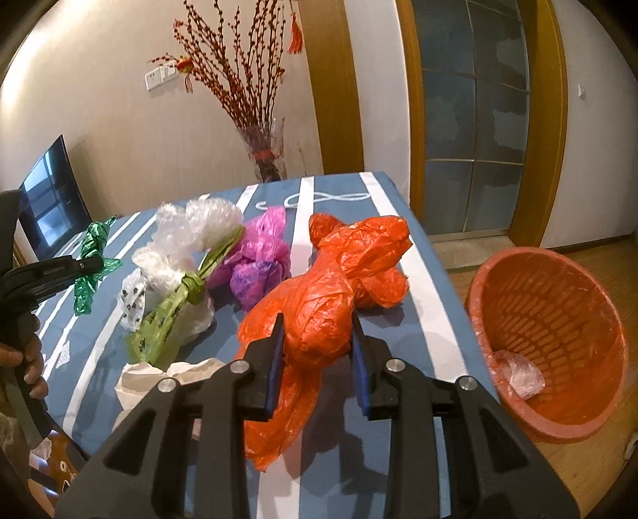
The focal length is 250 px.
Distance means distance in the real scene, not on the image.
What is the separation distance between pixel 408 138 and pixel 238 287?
913mm

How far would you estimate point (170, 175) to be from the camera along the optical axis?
92.3 centimetres

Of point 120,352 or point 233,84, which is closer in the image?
point 120,352

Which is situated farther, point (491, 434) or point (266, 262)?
point (266, 262)

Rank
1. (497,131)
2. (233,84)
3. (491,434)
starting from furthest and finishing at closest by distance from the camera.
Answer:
(497,131) > (233,84) > (491,434)

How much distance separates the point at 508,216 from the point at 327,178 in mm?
1600

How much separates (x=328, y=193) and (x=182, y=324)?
1.133 ft

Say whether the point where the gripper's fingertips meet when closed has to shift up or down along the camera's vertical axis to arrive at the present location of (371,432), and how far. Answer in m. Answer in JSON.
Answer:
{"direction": "down", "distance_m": 0.083}

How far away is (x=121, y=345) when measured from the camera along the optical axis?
211 mm

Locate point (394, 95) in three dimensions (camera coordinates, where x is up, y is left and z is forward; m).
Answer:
(0.617, -0.289, 0.734)

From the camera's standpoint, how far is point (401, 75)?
0.679 m

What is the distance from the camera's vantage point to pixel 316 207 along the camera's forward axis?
16.17 inches

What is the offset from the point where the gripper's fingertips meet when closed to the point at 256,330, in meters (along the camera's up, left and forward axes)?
(-0.002, 0.035, 0.001)

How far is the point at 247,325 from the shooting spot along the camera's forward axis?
0.447ft

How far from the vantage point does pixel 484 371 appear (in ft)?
0.501

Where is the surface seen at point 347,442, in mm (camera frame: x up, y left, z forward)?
(-125, -21, 134)

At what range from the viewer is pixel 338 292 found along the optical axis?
0.349 feet

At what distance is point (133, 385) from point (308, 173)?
941mm

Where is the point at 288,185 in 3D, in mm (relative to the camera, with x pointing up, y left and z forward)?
(163, 64, 516)

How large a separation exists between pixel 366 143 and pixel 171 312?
2.960ft

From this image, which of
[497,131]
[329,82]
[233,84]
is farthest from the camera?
[497,131]

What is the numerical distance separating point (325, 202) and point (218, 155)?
71.1cm

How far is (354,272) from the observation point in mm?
122

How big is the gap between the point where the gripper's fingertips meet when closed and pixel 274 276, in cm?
10.5

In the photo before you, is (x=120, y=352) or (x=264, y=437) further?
(x=120, y=352)

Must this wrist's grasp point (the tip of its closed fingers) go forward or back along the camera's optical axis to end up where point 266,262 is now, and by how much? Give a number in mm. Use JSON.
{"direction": "forward", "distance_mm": 90}

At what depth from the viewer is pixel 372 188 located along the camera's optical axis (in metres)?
0.451
